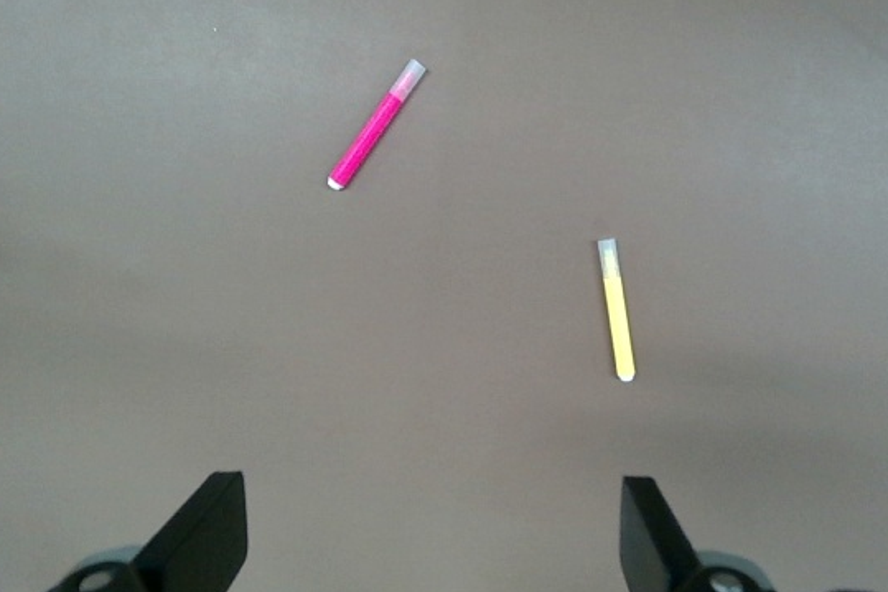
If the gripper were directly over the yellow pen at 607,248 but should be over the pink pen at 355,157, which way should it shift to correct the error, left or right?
Left.
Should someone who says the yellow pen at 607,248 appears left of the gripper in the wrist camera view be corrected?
Yes.
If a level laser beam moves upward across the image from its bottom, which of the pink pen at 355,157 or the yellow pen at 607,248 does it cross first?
The yellow pen.
